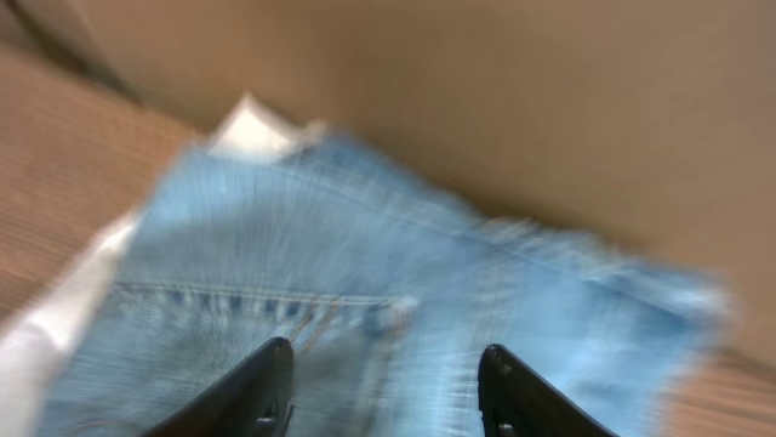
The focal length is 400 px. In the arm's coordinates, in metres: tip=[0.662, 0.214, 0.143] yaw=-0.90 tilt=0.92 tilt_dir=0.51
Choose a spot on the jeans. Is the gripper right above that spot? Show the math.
Jeans: at (400, 243)
Where the gripper would land: (350, 376)
Gap right in the image ~ 0.016 m
Gap up in the image ~ 0.051 m
Image right, in the arm's axes = (cos(yaw), sin(yaw)) = (cos(-0.90), sin(-0.90)) = (0.622, -0.783)
Image up, in the arm's axes = (-sin(yaw), cos(yaw)) = (0.783, 0.622)
Move = gap right * image right + gap up * image up = 0.016 * (0.622, -0.783) + 0.051 * (0.783, 0.622) = (0.050, 0.019) m
Target = tip + move = (0.662, 0.214) + (0.050, 0.019) = (0.712, 0.233) m
Length of the move = sqrt(0.050**2 + 0.019**2) = 0.053 m
Lined up (within 0.02 m)? 0.053 >= 0.02, so no
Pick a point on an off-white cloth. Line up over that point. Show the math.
Off-white cloth: at (50, 328)
Where the gripper would land: (350, 376)
Gap right in the image ~ -0.127 m
Gap up in the image ~ 0.019 m
Image right, in the arm's axes = (cos(yaw), sin(yaw)) = (cos(-0.90), sin(-0.90)) = (0.622, -0.783)
Image up, in the arm's axes = (-sin(yaw), cos(yaw)) = (0.783, 0.622)
Move = gap right * image right + gap up * image up = -0.127 * (0.622, -0.783) + 0.019 * (0.783, 0.622) = (-0.064, 0.111) m
Target = tip + move = (0.662, 0.214) + (-0.064, 0.111) = (0.598, 0.325) m
Length of the move = sqrt((-0.064)**2 + 0.111**2) = 0.128 m
Lined up already (within 0.02 m)? 0.128 >= 0.02, so no
